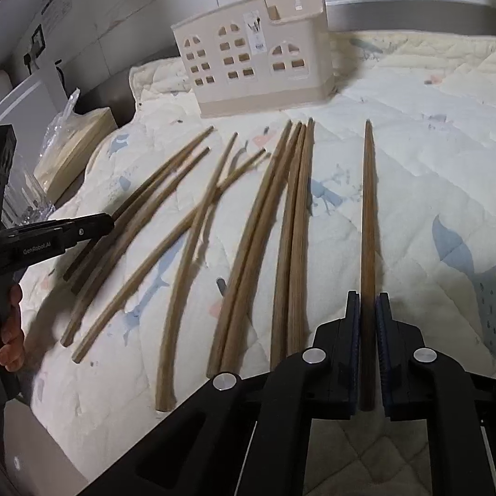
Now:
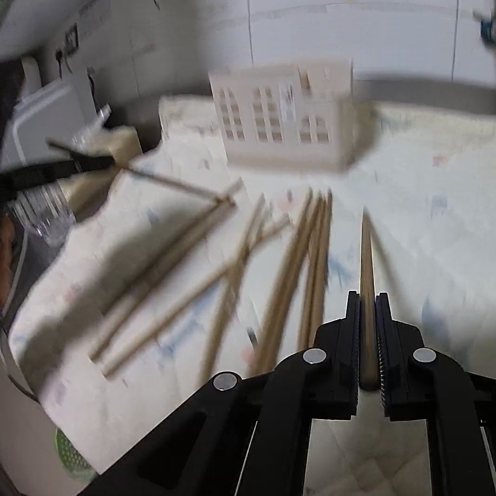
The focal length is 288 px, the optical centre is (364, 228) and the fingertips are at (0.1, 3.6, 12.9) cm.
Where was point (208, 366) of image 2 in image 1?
[173, 327]
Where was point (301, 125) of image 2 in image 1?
[273, 55]
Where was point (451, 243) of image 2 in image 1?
[456, 155]
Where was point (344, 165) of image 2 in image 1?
[325, 93]
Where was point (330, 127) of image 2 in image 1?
[305, 52]
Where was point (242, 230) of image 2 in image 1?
[212, 171]
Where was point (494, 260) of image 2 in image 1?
out of view
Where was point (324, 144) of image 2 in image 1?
[300, 71]
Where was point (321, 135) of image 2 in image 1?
[296, 62]
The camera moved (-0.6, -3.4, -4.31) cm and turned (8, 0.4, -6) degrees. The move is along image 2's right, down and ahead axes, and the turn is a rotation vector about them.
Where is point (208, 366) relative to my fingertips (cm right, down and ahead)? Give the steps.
Same point in image 1: (173, 327)
Lens distortion: too large to triangulate
Estimated depth ~ 16.3 cm
Right of the camera ~ -10.9 cm
Down from the camera ~ 9.7 cm
Offset = (right, down, depth) - fingertips = (-10.9, 9.7, 16.3) - (0.1, 3.6, 12.9) = (-11.0, 6.1, 3.4) cm
Between the fingers? no
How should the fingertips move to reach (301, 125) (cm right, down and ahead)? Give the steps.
Same point in image 1: (273, 55)
Lens distortion: too large to triangulate
Estimated depth ~ 32.4 cm
Right of the camera ~ -7.5 cm
Down from the camera ~ -12.5 cm
Offset = (right, down, depth) - fingertips = (-7.5, -12.5, 32.4) - (0.1, 3.6, 12.9) = (-7.6, -16.1, 19.5) cm
Between the fingers? no
